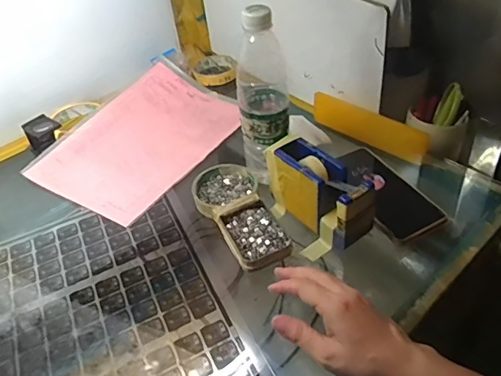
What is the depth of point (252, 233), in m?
0.521
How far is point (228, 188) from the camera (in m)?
0.580
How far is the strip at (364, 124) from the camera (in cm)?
66.3
